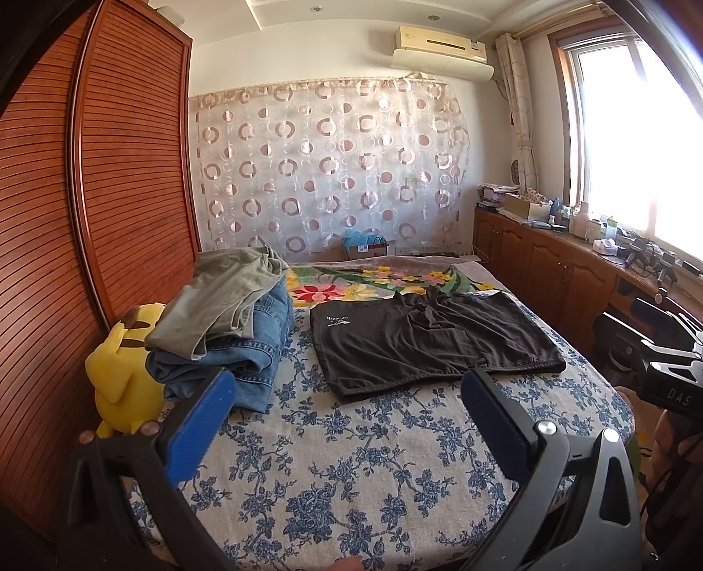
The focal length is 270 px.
depth reading for the surface at (x=454, y=104) (centimetres): 175
depth reading for the surface at (x=365, y=82) (centimetres): 167
depth of the surface at (x=239, y=193) (centimetres): 197
farther item, the surface at (x=287, y=500) vs the surface at (x=524, y=138): surface at (x=524, y=138)
the surface at (x=534, y=175) observed depth (centimetres): 167
the surface at (x=248, y=214) depth (from camera) (centimetres): 205
